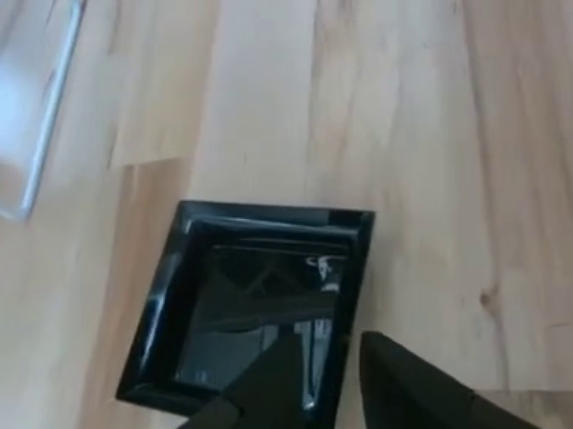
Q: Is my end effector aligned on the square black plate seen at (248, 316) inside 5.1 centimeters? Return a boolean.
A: True
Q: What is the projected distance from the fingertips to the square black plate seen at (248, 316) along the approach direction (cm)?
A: I'd say 2.8 centimeters.
